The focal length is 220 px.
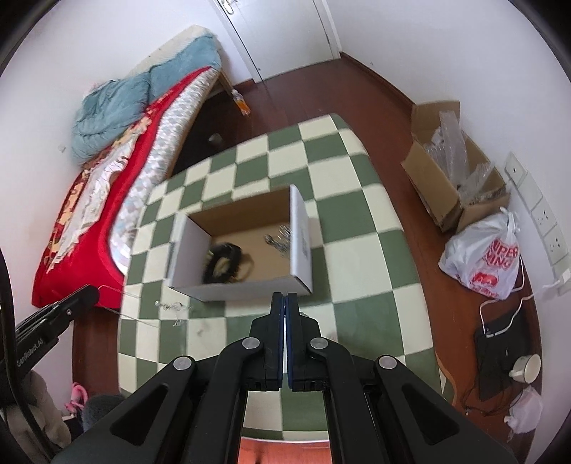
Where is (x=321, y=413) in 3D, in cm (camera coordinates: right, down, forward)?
(4.3, 19.8, 19.6)

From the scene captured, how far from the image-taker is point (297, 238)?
23.5 centimetres

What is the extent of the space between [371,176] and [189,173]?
1.421 ft

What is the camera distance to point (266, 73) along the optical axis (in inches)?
69.57

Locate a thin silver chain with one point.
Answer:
(171,307)

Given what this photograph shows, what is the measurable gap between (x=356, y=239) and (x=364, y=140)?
0.909m

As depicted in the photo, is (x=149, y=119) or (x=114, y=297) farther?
(x=149, y=119)

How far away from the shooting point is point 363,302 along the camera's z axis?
0.244m

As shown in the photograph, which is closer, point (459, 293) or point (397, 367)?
point (397, 367)

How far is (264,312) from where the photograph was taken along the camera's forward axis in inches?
11.09

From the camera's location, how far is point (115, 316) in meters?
1.024

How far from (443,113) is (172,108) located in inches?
48.99

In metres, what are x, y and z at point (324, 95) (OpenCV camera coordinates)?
(0.285, -1.043, 1.296)

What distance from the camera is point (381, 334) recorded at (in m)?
0.219

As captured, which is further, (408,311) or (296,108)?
(296,108)

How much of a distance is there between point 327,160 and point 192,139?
1702 millimetres

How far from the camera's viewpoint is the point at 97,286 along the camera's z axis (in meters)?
0.581

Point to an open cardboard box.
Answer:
(302, 232)

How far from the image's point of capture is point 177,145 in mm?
800
